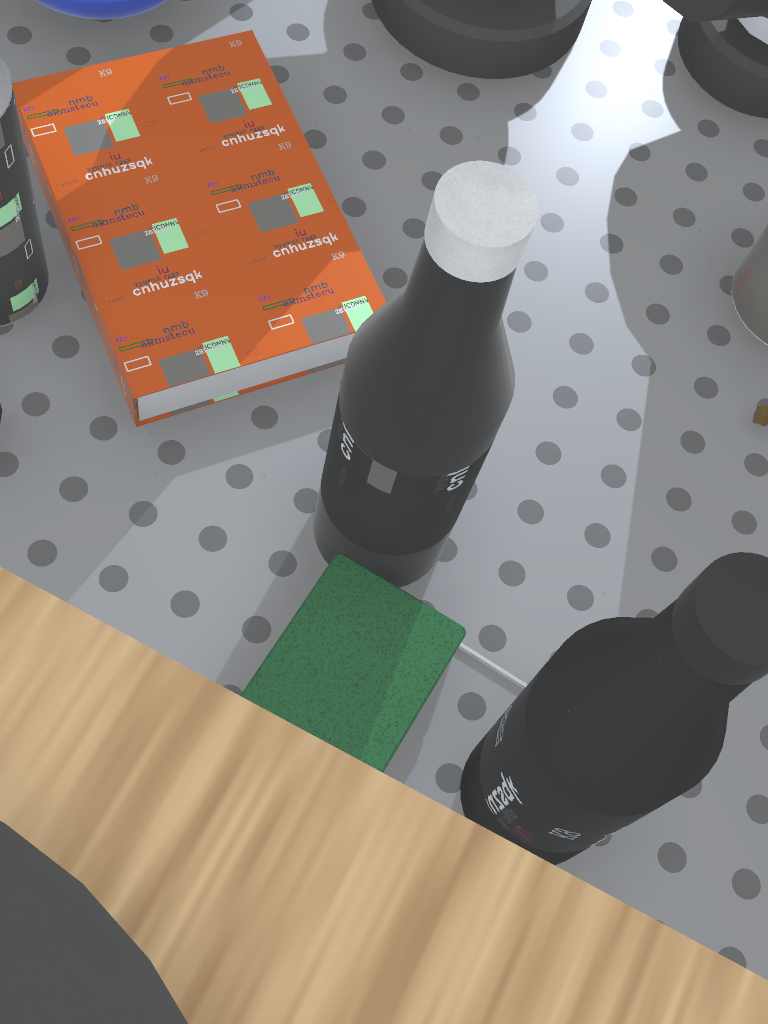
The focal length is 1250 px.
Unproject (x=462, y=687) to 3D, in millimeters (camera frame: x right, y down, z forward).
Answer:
(34, 75, 535)

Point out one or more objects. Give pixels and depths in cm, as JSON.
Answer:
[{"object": "sponge", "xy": [356, 662], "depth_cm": 50.5}]

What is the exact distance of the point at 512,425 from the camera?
59.1cm

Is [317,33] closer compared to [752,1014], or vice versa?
[752,1014]

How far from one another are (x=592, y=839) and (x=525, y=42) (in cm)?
41.7

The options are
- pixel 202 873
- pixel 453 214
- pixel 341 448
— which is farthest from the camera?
pixel 341 448

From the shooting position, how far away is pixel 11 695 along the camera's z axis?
0.21 m

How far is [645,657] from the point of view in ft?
1.12

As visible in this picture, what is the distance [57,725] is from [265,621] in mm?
326

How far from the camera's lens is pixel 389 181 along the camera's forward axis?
64.0cm

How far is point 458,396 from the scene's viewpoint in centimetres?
40.8

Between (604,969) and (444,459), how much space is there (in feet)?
0.81

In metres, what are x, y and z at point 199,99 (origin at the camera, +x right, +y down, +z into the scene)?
(-0.090, -0.202, 0.611)

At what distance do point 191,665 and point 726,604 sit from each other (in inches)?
10.74

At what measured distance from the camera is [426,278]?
0.37 metres

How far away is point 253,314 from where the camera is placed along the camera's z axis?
0.56 meters

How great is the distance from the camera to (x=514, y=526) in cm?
56.9

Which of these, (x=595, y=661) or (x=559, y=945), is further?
(x=595, y=661)
